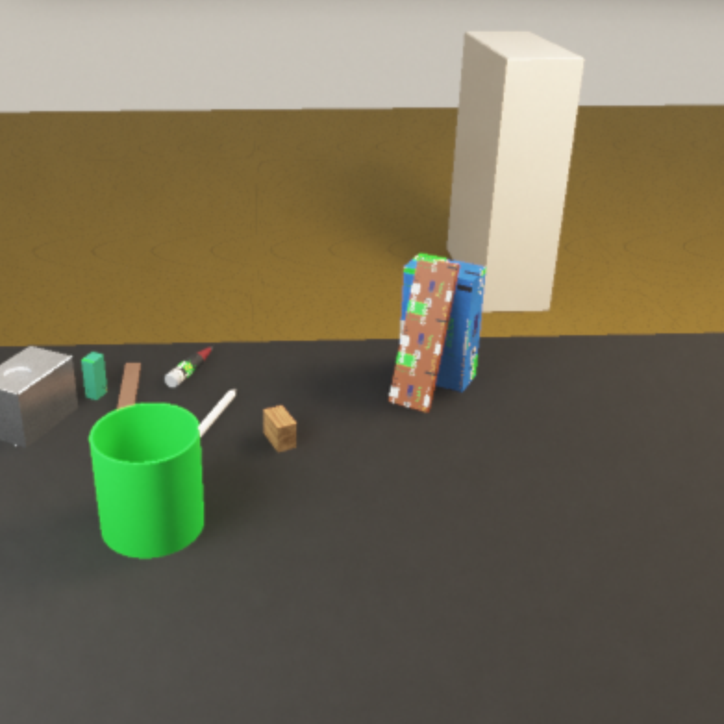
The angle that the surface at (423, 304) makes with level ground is 68°.
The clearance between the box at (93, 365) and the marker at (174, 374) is 6.7 centimetres.
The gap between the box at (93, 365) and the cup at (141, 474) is 18.5 centimetres.
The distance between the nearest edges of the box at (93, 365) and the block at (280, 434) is 20.3 centimetres.
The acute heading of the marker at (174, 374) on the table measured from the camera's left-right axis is 68°.
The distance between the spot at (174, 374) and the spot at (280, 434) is 17.9 centimetres.
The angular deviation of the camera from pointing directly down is 61°.
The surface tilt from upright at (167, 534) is 0°.
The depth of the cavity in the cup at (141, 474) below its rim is 9.5 centimetres.
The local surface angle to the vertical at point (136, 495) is 0°.
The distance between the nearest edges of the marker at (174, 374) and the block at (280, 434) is 13.8 centimetres.
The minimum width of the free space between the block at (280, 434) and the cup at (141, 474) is 11.1 centimetres.
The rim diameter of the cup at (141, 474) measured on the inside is 9.0 centimetres.
